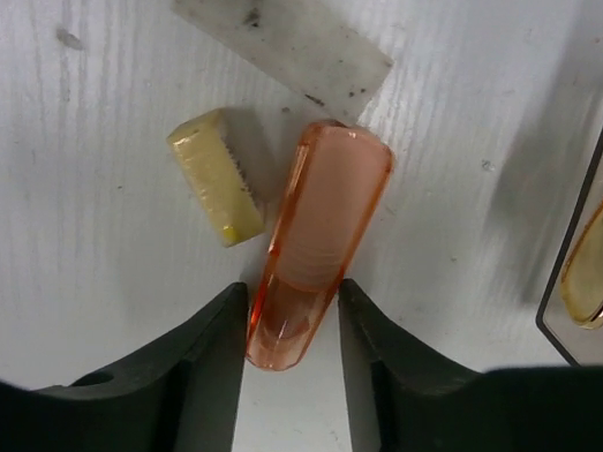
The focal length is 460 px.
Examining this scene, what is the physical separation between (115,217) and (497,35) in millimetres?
123

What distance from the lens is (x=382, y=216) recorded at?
14.4cm

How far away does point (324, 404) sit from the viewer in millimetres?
174

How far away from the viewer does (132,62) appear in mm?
124

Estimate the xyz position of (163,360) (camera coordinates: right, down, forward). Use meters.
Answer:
(-0.025, 0.025, 0.083)

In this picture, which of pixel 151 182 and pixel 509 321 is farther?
pixel 509 321

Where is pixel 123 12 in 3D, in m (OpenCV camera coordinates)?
(-0.046, -0.056, 0.119)

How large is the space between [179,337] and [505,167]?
10.8 centimetres

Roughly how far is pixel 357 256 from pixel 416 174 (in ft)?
0.106

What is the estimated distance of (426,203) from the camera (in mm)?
143

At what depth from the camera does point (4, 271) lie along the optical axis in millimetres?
146

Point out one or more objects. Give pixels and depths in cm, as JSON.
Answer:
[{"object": "smudged white eraser", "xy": [281, 29], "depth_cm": 11.7}, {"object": "small yellow block", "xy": [213, 176], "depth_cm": 11.5}, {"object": "translucent orange capsule", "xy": [319, 241], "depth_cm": 13.3}]

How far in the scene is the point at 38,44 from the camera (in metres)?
0.121

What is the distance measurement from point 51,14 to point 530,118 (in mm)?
136

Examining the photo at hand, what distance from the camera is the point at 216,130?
11.1 cm

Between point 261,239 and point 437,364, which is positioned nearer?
point 437,364

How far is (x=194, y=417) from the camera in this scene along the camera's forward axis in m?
0.081

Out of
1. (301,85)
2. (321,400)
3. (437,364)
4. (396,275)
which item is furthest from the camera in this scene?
(321,400)
